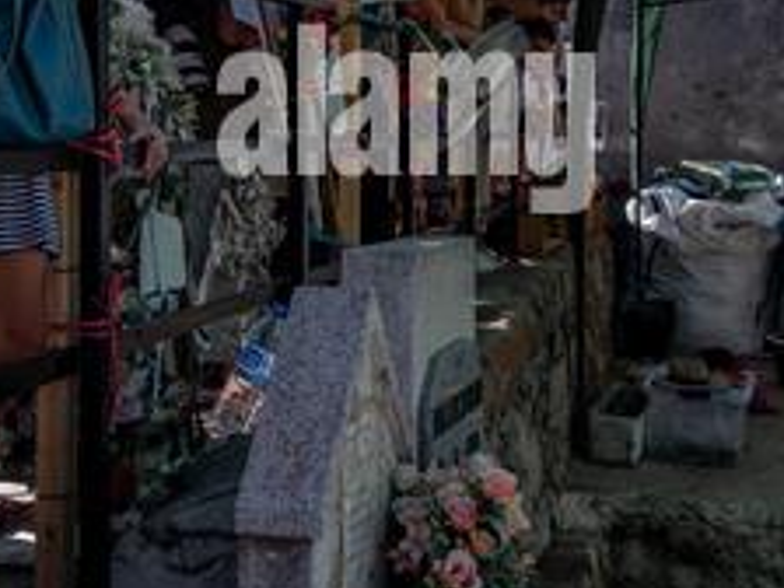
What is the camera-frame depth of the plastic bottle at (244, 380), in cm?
362.5
